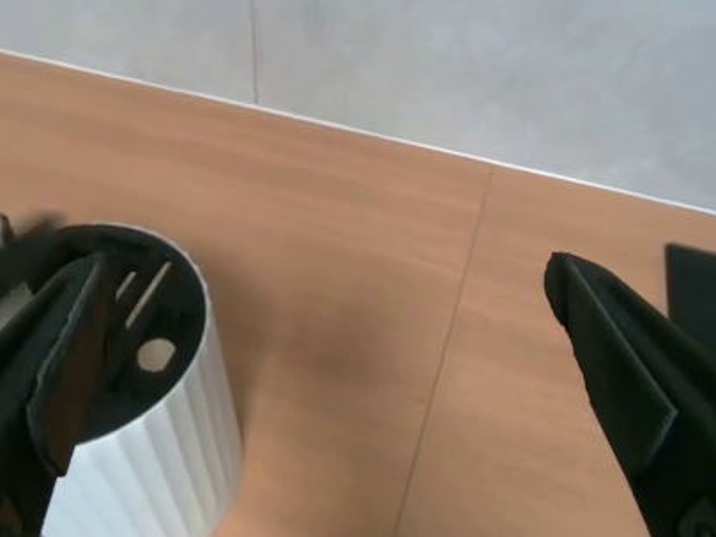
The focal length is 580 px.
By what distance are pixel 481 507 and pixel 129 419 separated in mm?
311

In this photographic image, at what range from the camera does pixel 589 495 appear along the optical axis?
476 mm

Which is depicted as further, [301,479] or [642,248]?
[642,248]

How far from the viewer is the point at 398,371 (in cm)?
54.2

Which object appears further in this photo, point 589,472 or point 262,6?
point 262,6

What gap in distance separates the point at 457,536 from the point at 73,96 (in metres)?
0.730

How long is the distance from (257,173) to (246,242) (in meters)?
0.097

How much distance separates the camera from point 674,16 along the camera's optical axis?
0.563m

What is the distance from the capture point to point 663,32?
57.4cm

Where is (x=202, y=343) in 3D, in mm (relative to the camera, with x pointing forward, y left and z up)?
(299, 83, -40)

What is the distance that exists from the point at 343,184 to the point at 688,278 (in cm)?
37.4

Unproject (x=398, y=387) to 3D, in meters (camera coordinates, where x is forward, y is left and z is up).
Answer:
(0.532, -0.035, -0.110)

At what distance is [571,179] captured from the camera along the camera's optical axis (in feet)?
2.318

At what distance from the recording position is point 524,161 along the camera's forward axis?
2.322 feet

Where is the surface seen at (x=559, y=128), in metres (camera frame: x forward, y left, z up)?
(0.669, -0.220, 0.155)

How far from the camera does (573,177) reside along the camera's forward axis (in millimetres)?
704

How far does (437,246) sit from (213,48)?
38.8 cm

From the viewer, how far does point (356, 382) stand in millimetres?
531

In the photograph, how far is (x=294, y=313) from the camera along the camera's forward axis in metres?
0.579

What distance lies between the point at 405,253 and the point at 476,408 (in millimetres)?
187

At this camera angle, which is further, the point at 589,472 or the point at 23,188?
the point at 23,188
